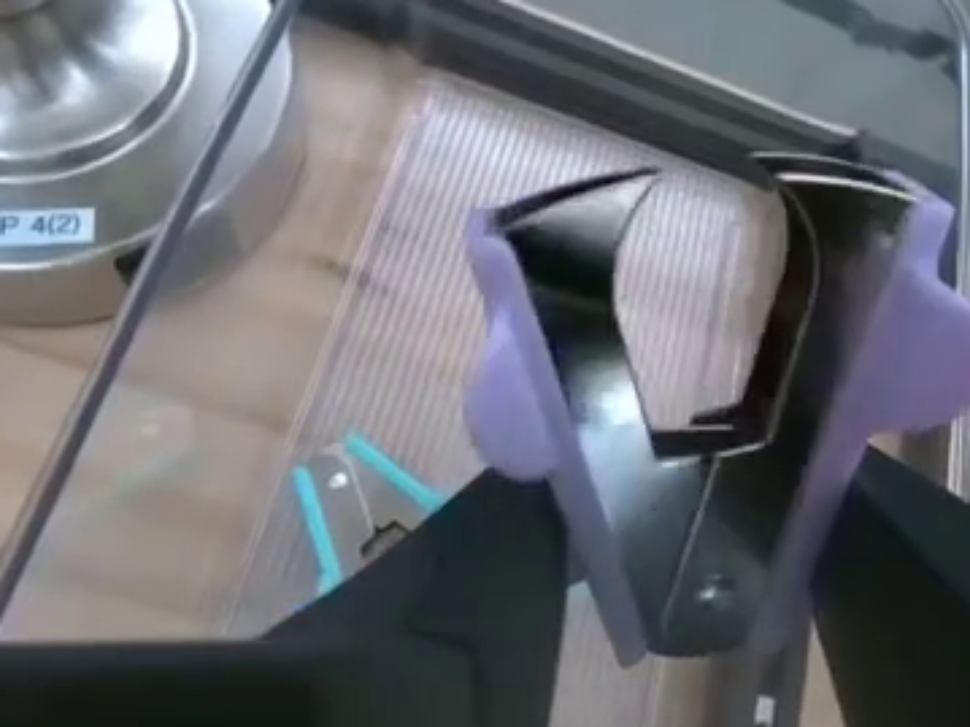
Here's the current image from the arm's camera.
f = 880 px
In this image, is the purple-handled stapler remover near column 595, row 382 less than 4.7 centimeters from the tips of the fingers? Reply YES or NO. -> YES
